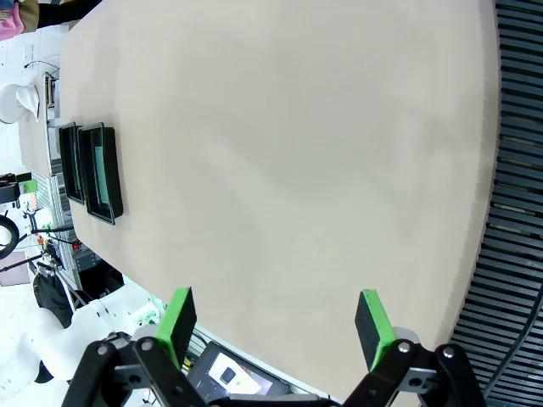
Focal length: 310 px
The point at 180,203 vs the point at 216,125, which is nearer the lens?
the point at 216,125

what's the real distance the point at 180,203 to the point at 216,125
13.4 cm

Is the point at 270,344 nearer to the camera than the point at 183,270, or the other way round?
the point at 270,344

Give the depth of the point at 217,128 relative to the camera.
33.7 cm

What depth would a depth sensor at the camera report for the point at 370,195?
25.3 cm

